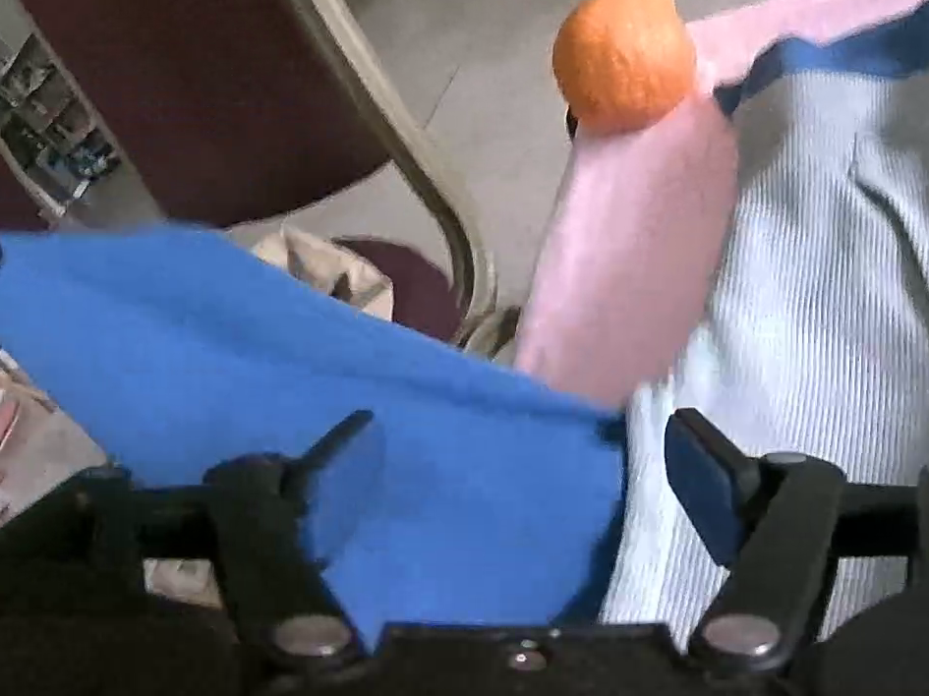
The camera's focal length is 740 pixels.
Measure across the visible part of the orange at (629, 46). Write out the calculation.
True span ≈ 9.4 cm
Edges: (553, 72), (686, 27)
Apparent span = √((686 - 553)² + (72 - 27)²) = 140 px
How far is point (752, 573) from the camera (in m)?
0.066
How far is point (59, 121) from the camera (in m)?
3.851
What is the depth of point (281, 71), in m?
0.477
